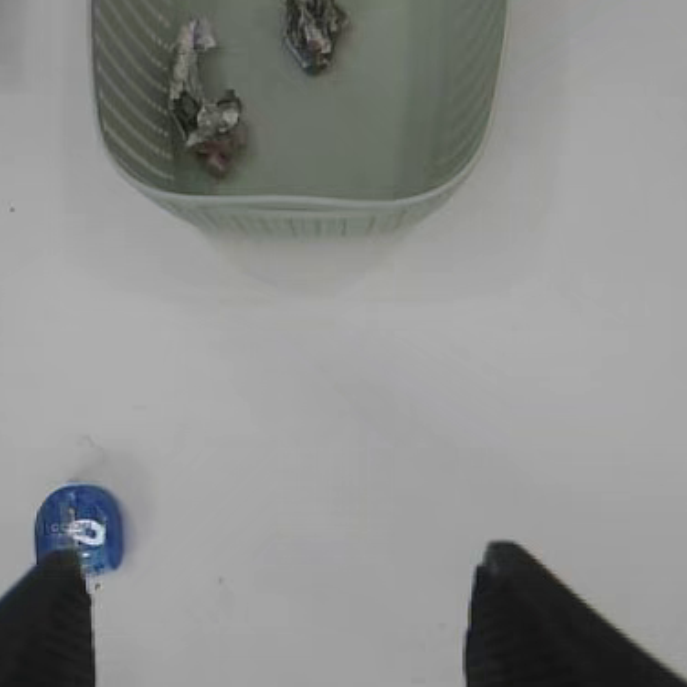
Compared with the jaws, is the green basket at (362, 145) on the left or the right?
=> Right.
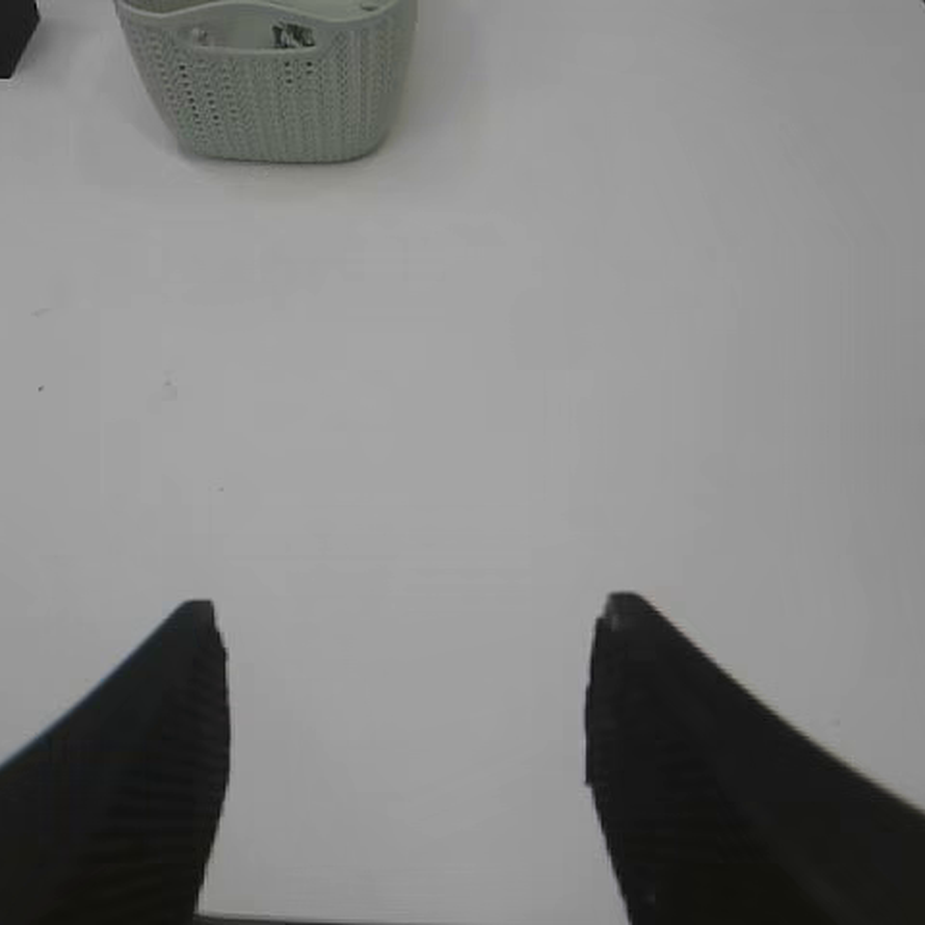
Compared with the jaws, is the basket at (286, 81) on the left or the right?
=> Left.
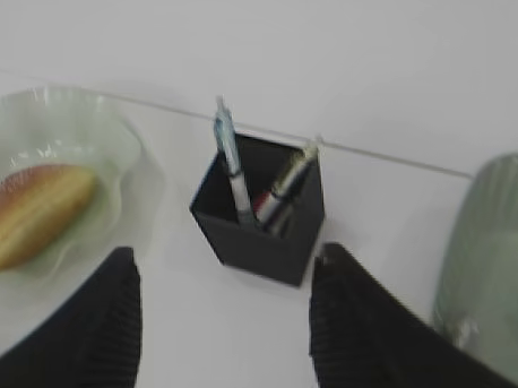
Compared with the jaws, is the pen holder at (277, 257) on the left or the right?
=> Right.
